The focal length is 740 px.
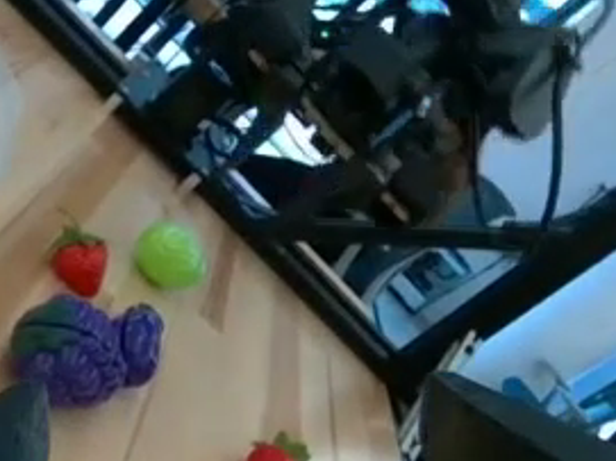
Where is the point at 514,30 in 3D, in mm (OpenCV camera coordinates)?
(135, -134, 541)

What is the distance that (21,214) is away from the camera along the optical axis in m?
0.42

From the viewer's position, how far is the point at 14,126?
14.88 inches

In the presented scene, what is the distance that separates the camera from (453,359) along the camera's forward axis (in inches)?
32.79

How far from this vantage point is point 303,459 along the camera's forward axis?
459 millimetres

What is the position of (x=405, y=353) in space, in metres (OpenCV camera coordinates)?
(0.108, 0.142, 0.873)

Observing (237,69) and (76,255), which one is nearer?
(76,255)

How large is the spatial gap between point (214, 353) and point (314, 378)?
174 mm

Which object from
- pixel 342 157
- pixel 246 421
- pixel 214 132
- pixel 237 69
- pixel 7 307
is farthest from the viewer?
pixel 214 132

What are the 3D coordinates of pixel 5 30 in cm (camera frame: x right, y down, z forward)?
(-27.0, -18.1, 63.5)

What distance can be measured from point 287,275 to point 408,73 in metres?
0.36

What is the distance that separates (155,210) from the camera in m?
0.62

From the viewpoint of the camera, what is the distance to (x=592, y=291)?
17.197ft

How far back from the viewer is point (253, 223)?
0.79 m

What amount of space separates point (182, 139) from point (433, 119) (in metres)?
0.31

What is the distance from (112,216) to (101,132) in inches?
5.53

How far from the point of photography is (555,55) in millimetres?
530

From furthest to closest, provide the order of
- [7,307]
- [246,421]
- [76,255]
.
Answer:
[246,421], [76,255], [7,307]

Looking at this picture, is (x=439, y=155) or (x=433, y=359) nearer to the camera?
(x=439, y=155)

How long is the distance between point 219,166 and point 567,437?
0.70 m

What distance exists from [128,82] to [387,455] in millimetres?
440

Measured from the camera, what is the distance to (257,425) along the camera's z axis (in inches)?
19.98
